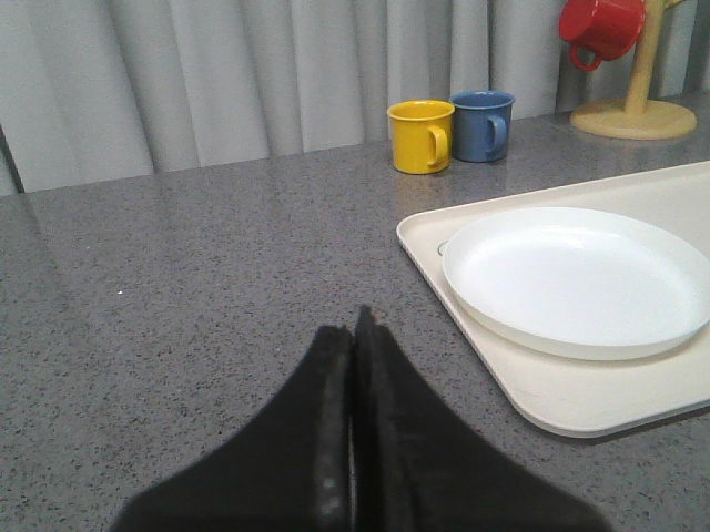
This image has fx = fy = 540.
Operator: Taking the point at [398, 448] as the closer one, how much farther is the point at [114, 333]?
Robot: 32.7 centimeters.
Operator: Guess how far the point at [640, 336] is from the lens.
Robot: 35.1 centimeters.
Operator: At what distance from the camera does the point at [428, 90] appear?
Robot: 73.9 centimeters.
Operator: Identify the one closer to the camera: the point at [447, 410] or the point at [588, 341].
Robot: The point at [447, 410].
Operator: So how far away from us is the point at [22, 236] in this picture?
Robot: 55.6 centimeters.
